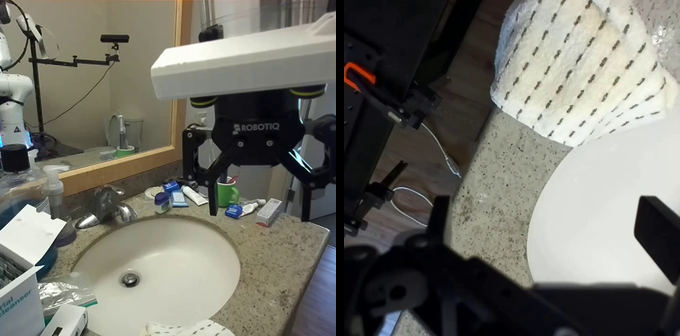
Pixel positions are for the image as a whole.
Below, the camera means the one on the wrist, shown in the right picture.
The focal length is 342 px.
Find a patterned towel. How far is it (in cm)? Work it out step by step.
Position in the image: (578, 74)
Edges: (495, 74), (670, 74)
Span in pixels = 670 − 495 = 175 px
Actual span ≈ 17.6 cm
Depth = focal length × actual span / span in pixels = 342 × 17.6 / 175 = 34.4 cm
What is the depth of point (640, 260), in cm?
56.0
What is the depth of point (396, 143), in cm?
139.1
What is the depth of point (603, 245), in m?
0.547
